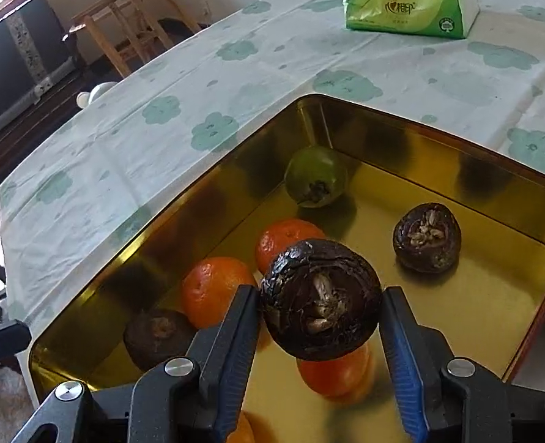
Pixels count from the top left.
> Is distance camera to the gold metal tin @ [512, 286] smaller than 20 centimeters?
Yep.
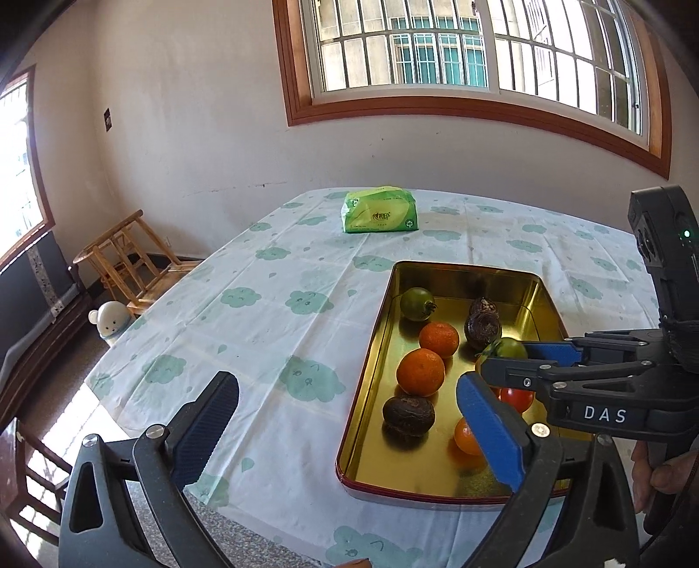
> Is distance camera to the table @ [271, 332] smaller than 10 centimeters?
Nope.
